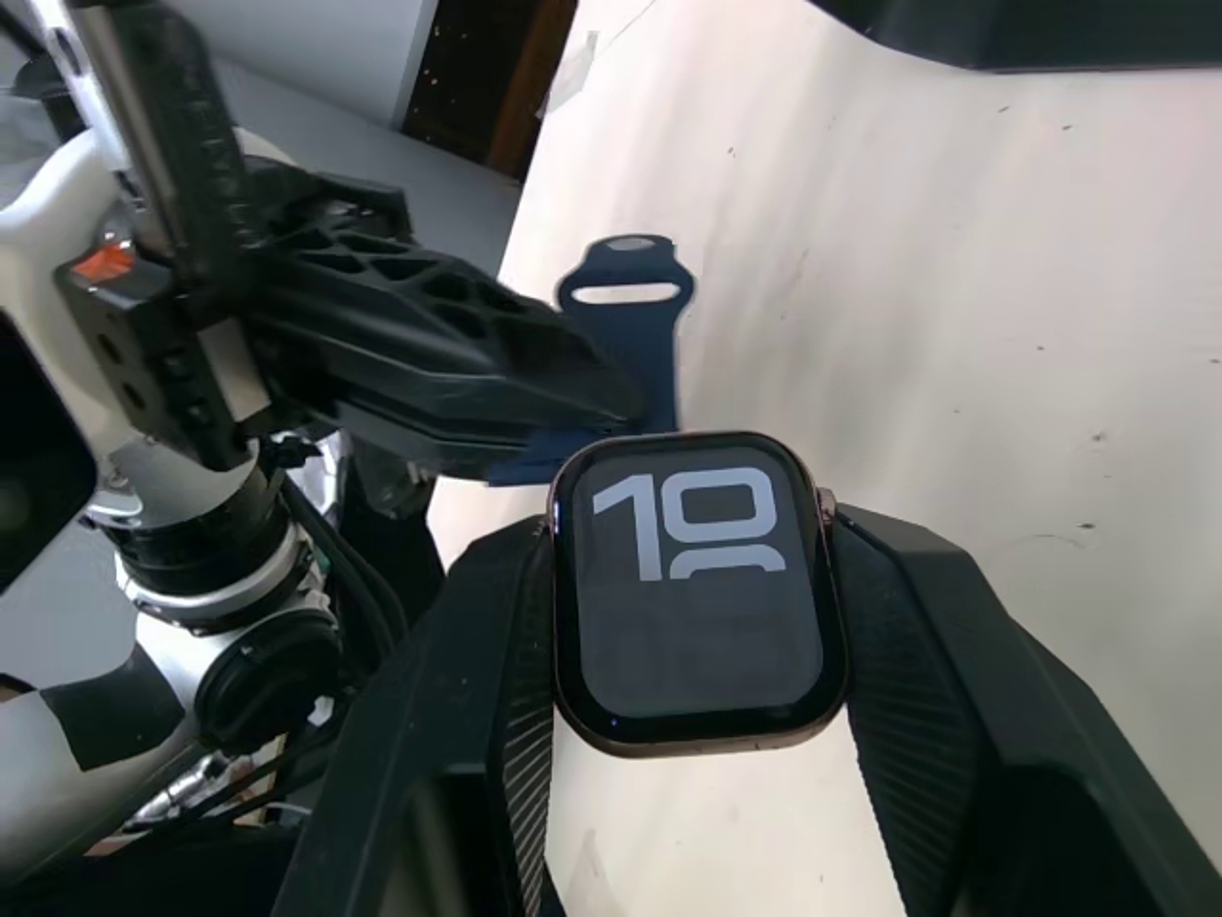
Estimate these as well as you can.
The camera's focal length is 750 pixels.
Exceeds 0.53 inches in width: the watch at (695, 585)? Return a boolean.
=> true
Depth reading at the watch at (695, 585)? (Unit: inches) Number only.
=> 3.5
